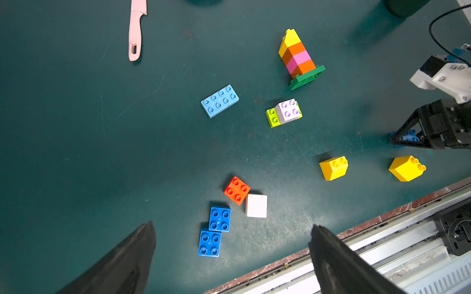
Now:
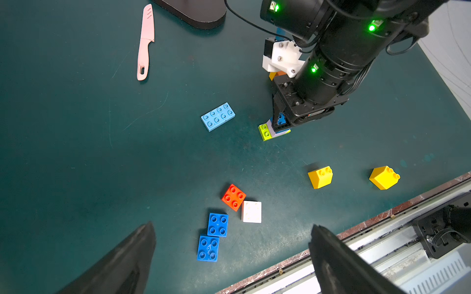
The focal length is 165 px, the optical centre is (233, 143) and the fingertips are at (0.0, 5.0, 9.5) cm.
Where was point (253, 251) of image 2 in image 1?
[257, 246]
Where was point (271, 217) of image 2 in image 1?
[277, 210]
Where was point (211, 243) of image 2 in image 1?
[213, 238]
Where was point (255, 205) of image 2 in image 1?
[259, 199]
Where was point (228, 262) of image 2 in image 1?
[231, 256]
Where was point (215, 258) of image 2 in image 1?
[217, 254]
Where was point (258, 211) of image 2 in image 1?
[263, 205]
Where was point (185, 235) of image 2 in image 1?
[186, 229]
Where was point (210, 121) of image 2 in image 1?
[211, 106]
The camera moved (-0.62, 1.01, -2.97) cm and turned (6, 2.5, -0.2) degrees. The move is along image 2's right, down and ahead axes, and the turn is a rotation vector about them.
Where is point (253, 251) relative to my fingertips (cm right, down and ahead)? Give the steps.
In image 1: (257, 246)
Lens distortion: small
Corrected for the turn = (257, 246) rotated by (-6, -2.5, 0.2) degrees = (251, 271)
Shift in y = 271 - 251 = 20 px
Pixels from centre = 271 - 143 = 128 px
Depth = (focal length * move down - pixels from centre * move ahead) / shift = (165 * 1.01 - 128 * (-2.97)) / 20 = (166.65 - (-380.16)) / 20 = 546.81 / 20 = 27.3 cm
Right of the camera: about 3.4 cm
Down from the camera: about 16.8 cm
From the fingertips = (right, down, depth) - fingertips = (3.4, 16.8, 27.3) - (0.0, 5.0, 9.5) = (3.4, 11.8, 17.8) cm
Between the fingers? no
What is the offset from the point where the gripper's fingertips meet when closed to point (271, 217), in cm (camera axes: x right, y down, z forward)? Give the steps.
In image 1: (277, 210)
Lens distortion: small, but non-square pixels can throw off triangulation
Depth by eye: about 29.7 cm
Right of the camera: about 6.9 cm
Down from the camera: about 12.5 cm
From the fingertips = (right, down, depth) - fingertips = (6.9, 12.5, 29.7) - (0.0, 5.0, 9.5) = (6.9, 7.5, 20.2) cm
Between the fingers? no
